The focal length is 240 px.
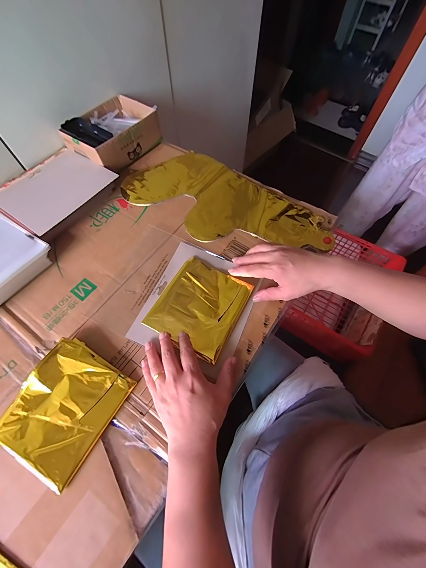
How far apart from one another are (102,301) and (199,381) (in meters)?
0.22

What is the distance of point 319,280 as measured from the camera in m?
0.35

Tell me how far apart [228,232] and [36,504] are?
0.47m

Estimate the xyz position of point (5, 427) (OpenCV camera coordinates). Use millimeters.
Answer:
(-268, 185, 308)

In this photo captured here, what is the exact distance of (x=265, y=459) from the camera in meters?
0.40

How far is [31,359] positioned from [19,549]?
21.4 centimetres

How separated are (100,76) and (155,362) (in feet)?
2.53

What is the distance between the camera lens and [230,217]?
1.615 feet

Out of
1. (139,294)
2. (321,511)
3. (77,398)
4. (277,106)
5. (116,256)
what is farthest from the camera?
(277,106)

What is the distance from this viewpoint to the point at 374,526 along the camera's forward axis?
185mm

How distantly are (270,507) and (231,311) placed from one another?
280mm

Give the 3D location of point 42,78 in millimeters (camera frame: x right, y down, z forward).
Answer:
(-432, -520, 608)

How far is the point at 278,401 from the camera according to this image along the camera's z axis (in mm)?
493

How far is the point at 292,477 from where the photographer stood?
341 mm

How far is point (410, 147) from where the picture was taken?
75.4 centimetres

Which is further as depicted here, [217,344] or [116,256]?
[116,256]

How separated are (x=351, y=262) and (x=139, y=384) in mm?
358

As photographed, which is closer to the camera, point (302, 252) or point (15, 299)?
point (302, 252)

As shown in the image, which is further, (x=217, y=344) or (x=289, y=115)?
(x=289, y=115)

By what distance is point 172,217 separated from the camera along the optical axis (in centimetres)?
48.9

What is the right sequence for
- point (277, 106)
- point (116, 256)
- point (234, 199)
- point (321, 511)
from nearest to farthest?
point (321, 511), point (116, 256), point (234, 199), point (277, 106)

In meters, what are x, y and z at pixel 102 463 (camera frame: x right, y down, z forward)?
(-0.139, 0.226, 0.301)

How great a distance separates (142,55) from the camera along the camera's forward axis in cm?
63.2
